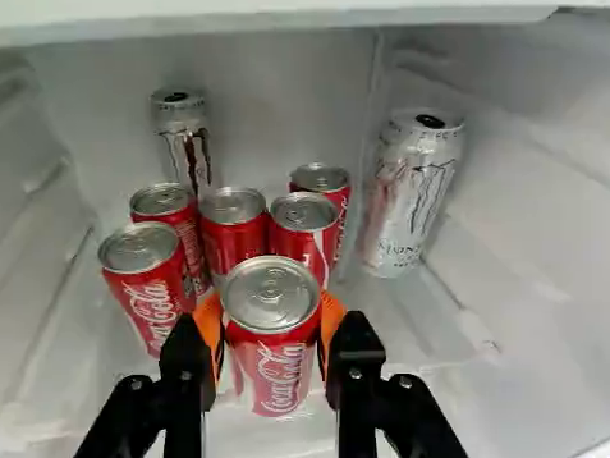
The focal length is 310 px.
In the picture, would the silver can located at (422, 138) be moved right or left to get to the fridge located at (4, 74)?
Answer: left
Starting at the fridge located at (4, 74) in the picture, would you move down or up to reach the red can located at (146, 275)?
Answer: down
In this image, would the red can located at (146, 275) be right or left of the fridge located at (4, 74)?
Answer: right
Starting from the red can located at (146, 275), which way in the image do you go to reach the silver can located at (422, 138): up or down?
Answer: up
